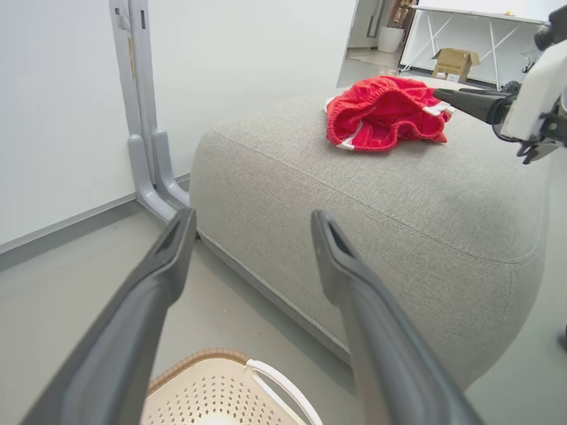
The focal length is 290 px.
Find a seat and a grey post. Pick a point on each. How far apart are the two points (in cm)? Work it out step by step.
Seat: at (397, 194), depth ≈ 35.8 cm
Grey post: at (141, 105), depth ≈ 68.6 cm
Difference in the image plane ≈ 48.9 cm
Depth difference = 68.6 - 35.8 = 32.8 cm
Distance = √(difference in the image plane² + depth difference²) = √(48.9² + 32.8²) = 58.9 cm
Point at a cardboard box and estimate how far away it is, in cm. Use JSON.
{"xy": [455, 62], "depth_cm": 261.0}
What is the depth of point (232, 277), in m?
0.658
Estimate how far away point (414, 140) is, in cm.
44.6
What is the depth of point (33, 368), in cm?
46.5
